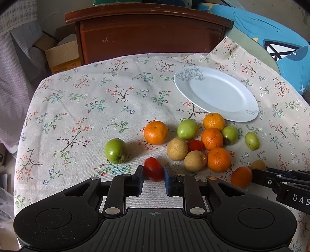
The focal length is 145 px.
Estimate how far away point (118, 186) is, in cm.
8.5
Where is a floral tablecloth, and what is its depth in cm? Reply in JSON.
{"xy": [87, 108], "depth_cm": 23.1}
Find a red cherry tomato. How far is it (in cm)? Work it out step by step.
Position in the image: (153, 169)
Edge pixels: (151, 157), (155, 182)
Size in pixels = sqrt((155 - 151)^2 + (182 - 157)^2) = 25 px
True size: about 2.9 cm
Distance from the camera = focal length * true size / size in pixels = 145 * 2.9 / 25 = 16.8 cm
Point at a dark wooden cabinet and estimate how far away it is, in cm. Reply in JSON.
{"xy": [146, 32], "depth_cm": 31.4}
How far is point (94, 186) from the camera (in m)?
0.08
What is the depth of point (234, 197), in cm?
6.6
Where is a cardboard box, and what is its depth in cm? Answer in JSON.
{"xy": [62, 56], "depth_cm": 36.2}
